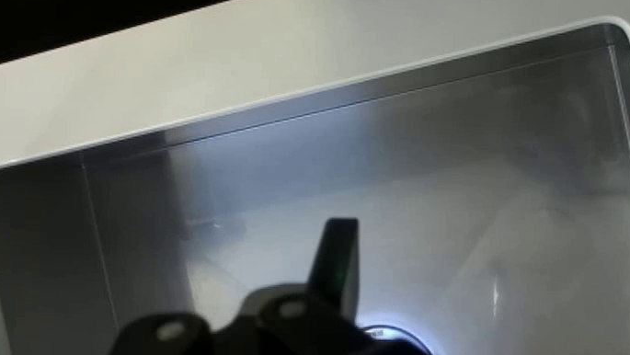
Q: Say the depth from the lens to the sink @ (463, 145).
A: 569mm.
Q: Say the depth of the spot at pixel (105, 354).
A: 730mm.
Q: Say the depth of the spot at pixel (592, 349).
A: 540mm.
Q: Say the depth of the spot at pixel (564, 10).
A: 481mm.
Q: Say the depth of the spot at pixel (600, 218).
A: 530mm.
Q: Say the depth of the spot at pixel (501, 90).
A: 548mm.
